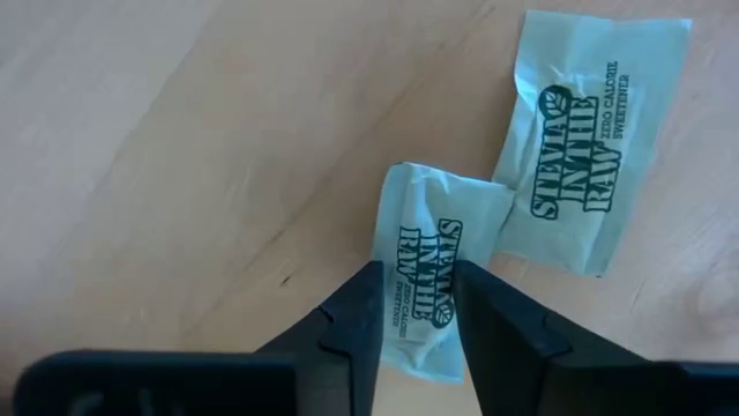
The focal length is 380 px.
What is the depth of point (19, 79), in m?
0.09
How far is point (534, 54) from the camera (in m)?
0.08
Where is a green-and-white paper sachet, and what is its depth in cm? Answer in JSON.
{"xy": [598, 65], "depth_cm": 8.2}
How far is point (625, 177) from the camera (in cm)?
9.0
